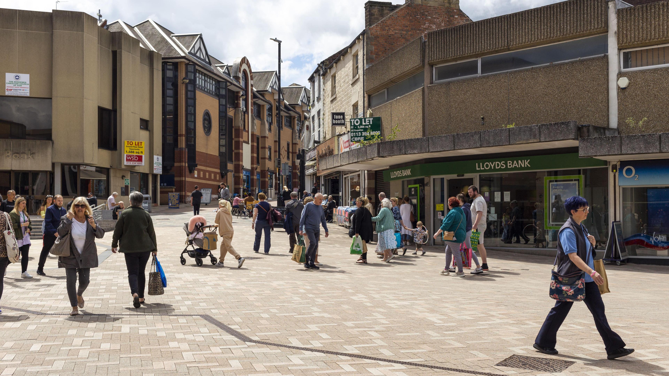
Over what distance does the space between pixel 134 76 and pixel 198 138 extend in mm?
13078

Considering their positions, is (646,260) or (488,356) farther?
(646,260)

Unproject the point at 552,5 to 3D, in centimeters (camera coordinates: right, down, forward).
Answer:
(632, -529, 1742)

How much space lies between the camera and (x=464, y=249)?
1299cm

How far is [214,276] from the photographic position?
11938mm

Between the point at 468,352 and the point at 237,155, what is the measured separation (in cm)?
5629

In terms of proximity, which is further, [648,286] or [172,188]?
[172,188]

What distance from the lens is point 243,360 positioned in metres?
5.53

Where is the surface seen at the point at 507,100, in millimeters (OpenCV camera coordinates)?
(5309, -2677, 18406)

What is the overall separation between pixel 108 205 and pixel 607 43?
2314 cm

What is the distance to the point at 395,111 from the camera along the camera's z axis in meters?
23.9

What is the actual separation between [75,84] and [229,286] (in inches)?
1059

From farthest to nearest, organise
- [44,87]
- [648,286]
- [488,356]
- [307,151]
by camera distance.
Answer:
[307,151], [44,87], [648,286], [488,356]

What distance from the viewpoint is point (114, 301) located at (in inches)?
350

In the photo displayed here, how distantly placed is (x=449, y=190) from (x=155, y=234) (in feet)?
43.0

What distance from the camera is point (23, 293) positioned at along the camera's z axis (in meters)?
9.76

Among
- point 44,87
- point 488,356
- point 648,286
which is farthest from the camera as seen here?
point 44,87

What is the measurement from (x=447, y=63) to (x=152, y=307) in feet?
48.7

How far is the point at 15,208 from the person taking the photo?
11.2 m

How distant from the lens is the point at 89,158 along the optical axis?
33.8 m

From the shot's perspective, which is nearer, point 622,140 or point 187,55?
point 622,140

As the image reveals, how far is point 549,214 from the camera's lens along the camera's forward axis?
17.6 metres

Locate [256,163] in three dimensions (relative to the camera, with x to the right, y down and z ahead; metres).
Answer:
(-8.95, -2.82, 69.25)
